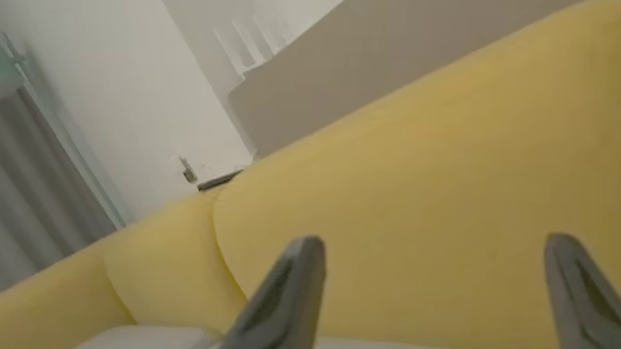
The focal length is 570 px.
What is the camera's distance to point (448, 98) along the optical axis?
69.5 cm

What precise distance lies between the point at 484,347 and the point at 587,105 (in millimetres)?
393

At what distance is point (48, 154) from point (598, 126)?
3.21 meters

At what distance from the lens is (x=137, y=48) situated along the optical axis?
1.98 meters

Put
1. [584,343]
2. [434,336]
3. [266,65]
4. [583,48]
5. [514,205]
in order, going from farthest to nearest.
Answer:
[266,65]
[434,336]
[514,205]
[583,48]
[584,343]

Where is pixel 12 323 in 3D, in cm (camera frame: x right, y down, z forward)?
(-108.6, 56.1, 232.0)

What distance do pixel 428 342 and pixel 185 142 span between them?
4.468 ft

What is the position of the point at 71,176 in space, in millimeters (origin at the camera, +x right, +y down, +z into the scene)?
(-1232, 18, 3314)

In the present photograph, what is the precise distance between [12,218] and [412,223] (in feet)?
9.37

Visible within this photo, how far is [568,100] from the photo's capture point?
53.4 cm

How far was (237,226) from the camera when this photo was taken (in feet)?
4.25

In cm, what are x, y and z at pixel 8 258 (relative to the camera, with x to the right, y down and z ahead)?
(-145.4, 42.4, 310.2)

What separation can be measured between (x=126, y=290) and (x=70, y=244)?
113.5 centimetres

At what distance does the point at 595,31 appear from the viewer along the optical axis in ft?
1.76

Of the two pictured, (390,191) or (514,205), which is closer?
(514,205)

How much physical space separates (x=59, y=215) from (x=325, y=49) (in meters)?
2.41

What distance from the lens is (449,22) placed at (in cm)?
98.8

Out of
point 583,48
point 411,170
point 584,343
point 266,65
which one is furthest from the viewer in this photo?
point 266,65

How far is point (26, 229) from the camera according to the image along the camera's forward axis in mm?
3159

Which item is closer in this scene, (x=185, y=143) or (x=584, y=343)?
(x=584, y=343)

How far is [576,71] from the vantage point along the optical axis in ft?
1.74

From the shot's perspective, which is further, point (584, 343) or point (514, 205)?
point (514, 205)

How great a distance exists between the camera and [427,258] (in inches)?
30.87
